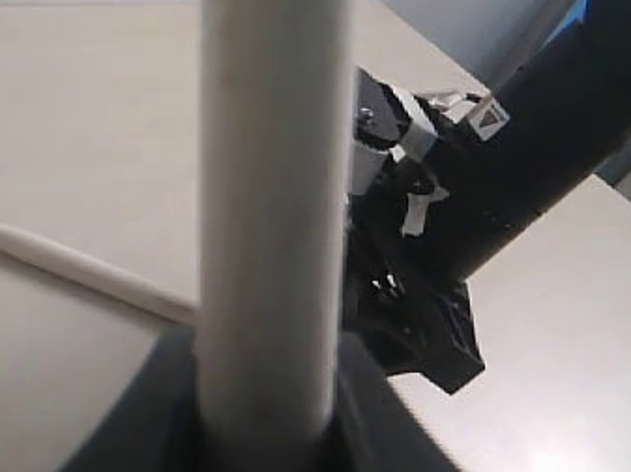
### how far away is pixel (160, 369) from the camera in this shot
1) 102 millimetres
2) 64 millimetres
1)

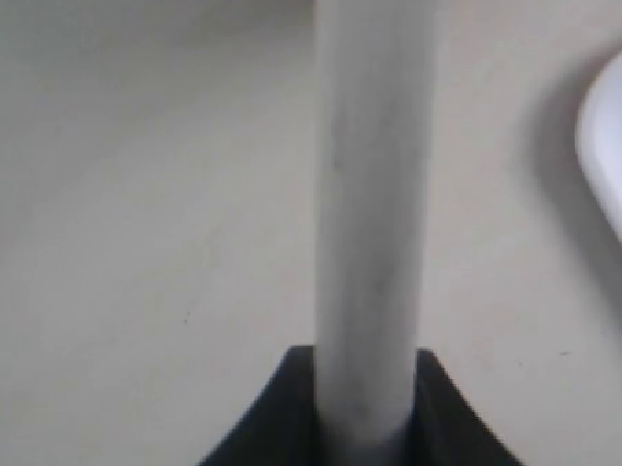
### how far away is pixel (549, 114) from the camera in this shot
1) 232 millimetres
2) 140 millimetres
1)

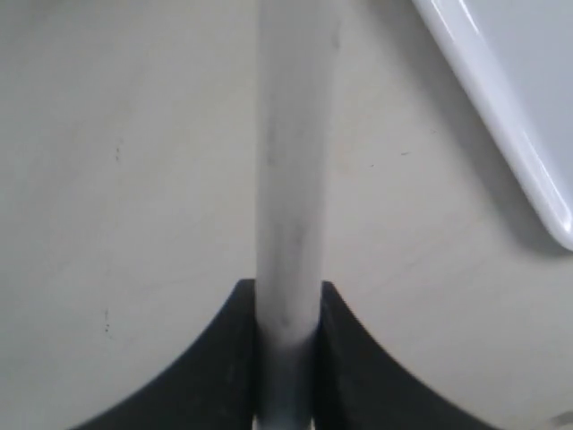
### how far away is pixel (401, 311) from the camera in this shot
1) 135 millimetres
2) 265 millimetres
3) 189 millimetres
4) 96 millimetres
2)

